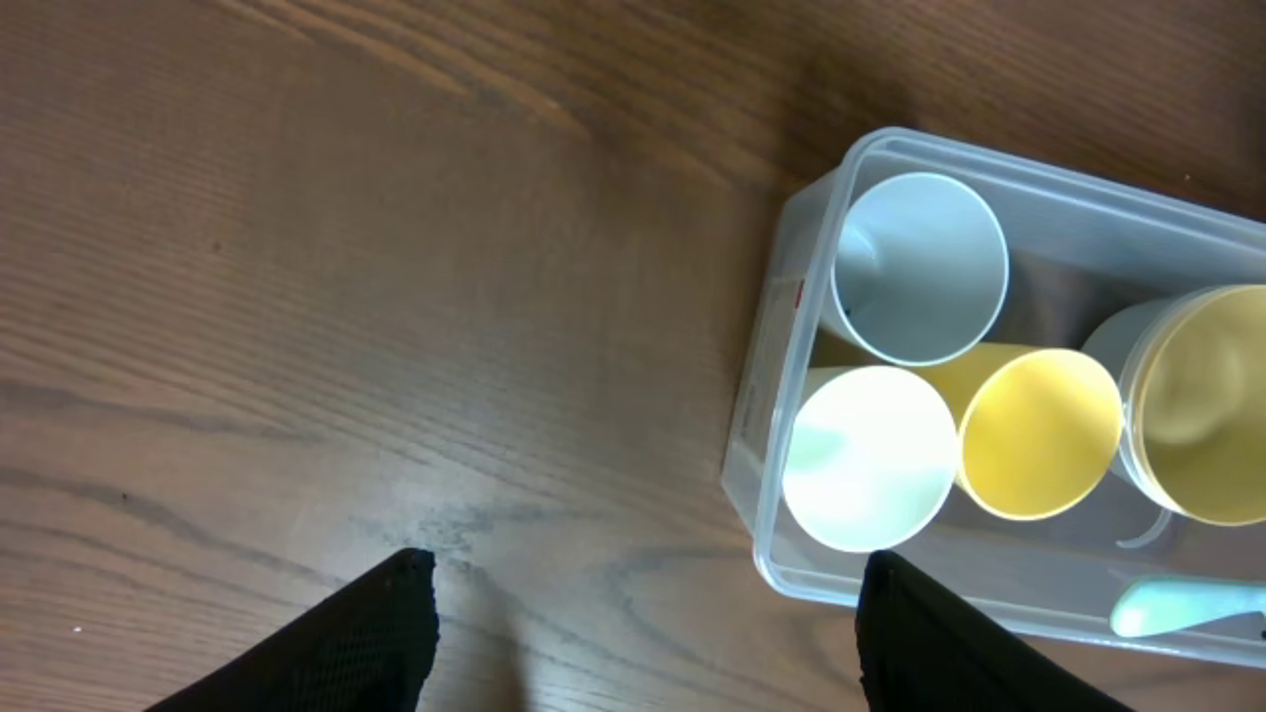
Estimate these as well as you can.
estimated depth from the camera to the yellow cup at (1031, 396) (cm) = 28.0
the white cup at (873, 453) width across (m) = 0.068
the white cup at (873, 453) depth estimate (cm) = 26.5
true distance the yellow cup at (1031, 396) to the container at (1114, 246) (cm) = 9.8
